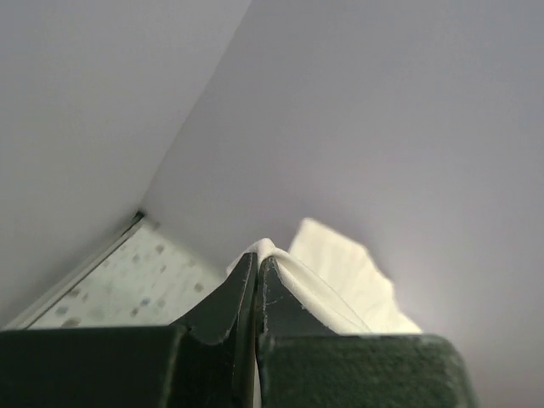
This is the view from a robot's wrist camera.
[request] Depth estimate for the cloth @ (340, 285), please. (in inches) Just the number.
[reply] 22.2
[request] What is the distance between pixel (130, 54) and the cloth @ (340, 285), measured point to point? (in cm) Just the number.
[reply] 45.0
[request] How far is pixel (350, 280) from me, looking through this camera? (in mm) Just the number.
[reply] 577
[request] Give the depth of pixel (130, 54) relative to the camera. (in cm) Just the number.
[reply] 31.7
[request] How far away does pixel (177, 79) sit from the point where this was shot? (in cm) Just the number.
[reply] 45.3
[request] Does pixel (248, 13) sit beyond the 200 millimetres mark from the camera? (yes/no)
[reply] Yes
